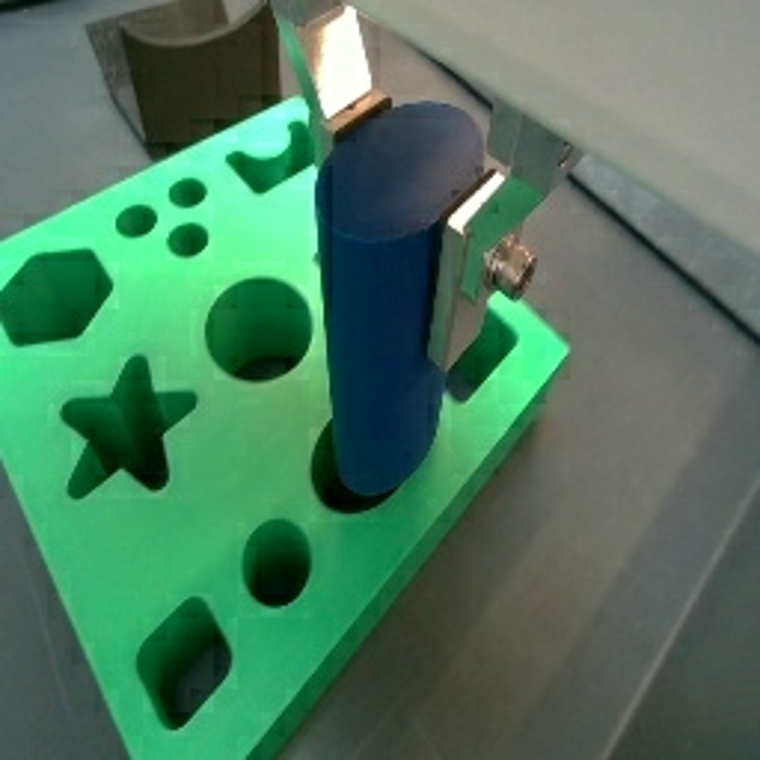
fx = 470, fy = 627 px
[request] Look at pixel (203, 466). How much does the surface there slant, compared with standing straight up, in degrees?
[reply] about 89°
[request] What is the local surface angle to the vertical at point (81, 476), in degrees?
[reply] about 4°
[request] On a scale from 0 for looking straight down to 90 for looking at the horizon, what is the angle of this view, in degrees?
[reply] about 38°
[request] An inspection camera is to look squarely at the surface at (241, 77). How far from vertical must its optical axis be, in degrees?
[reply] about 89°
